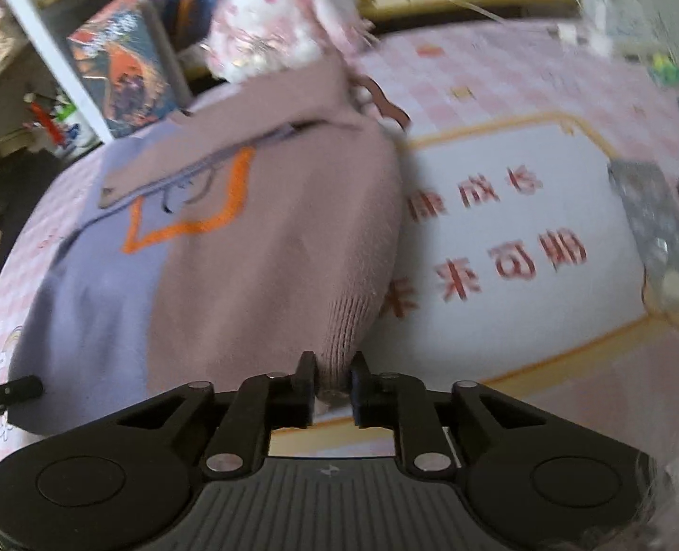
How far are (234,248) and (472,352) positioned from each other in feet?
0.547

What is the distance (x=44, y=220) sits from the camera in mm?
446

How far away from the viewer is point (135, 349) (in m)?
0.203

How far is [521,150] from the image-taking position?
0.237 metres

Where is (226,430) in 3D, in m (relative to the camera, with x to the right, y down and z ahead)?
(-0.023, 0.032, 0.066)

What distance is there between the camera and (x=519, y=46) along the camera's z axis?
352mm

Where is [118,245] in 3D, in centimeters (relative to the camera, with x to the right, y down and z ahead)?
(-21.3, -2.9, 29.4)

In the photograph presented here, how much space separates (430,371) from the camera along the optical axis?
0.545 ft

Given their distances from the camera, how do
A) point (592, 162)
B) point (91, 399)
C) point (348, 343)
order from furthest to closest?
point (592, 162) > point (91, 399) > point (348, 343)

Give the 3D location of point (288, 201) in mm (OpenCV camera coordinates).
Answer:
(-34, -49, 229)

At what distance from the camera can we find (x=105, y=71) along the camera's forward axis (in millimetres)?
418

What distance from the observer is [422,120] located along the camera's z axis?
0.950ft

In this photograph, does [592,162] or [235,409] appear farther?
[592,162]

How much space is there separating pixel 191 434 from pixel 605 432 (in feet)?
0.570

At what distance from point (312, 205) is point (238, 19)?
0.366 m

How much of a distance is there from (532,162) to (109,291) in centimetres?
35.8

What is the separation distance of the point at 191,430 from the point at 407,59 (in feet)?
1.484

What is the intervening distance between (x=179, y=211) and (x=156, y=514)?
29.2 cm

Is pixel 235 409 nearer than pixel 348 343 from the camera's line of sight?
Yes

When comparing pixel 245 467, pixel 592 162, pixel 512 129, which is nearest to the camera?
pixel 245 467

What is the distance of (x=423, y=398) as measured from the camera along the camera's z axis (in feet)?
0.274

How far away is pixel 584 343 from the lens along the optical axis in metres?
0.149

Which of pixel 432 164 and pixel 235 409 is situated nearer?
pixel 235 409
